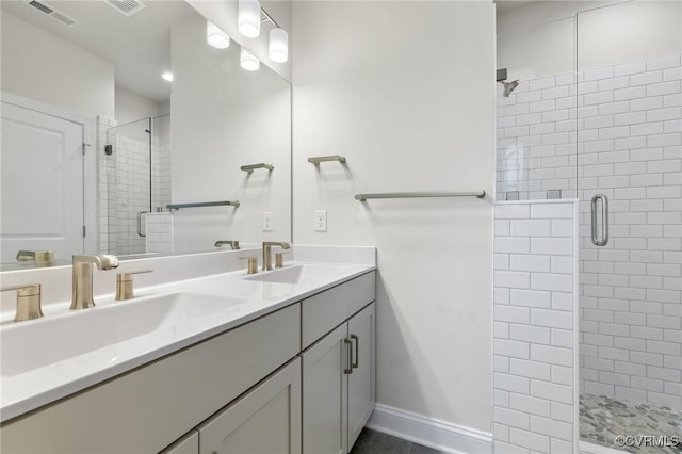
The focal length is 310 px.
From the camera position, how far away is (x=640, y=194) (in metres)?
1.68

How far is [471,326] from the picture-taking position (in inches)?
59.3

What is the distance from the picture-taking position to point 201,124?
1414mm

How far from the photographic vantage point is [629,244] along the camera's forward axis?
67.0 inches

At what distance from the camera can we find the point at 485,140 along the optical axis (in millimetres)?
1483

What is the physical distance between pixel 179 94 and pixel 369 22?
110cm

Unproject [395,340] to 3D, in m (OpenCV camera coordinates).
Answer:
(0.29, 0.60, 1.65)

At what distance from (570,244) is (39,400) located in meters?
1.67

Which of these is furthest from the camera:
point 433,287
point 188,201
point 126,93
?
point 433,287

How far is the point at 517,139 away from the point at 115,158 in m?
1.70

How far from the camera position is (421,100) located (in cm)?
161

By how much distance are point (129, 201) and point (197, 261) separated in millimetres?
351

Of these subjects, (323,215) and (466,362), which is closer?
(466,362)

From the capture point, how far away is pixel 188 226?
132cm

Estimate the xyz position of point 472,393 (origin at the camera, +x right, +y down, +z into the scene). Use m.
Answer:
(0.63, 0.79, 1.50)

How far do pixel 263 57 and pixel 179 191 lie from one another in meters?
0.94

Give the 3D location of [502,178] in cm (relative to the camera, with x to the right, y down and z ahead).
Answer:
(77, -23, 150)

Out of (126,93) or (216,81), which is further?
(216,81)

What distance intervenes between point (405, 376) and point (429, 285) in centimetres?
50

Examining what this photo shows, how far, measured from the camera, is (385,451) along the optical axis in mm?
1503

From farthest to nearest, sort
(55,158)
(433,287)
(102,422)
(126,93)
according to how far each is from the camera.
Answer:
(433,287) > (126,93) > (55,158) > (102,422)

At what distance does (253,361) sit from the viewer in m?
0.80
